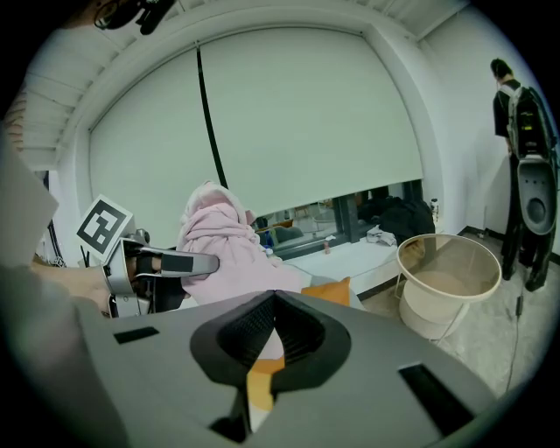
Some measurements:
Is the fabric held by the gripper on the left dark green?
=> No, the fabric it holds is pink.
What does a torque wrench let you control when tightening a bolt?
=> How much turning force is applied
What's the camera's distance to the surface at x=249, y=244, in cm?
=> 20.6 centimetres
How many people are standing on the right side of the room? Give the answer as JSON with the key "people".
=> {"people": 1}
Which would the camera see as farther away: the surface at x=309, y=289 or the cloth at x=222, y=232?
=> the surface at x=309, y=289
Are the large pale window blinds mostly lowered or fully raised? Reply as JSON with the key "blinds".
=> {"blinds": "mostly lowered"}
